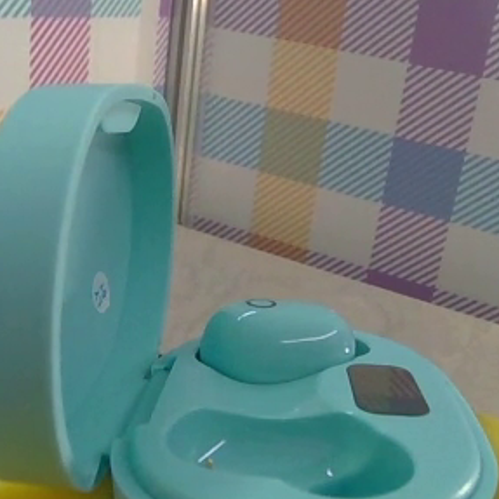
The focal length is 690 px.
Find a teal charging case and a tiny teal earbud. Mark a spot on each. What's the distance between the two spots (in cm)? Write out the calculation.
Teal charging case: at (299, 470), depth ~ 7.0 cm
Tiny teal earbud: at (261, 341), depth ~ 8.6 cm
Offset in the image plane ~ 1.1 cm
Depth offset = 8.6 - 7.0 = 1.6 cm
Distance = sqrt(offset in the image plane**2 + depth offset**2) = sqrt(1.1**2 + 1.6**2) = 1.9 cm
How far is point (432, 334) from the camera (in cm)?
70.8
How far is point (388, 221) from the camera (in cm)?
86.1
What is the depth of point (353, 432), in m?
0.072
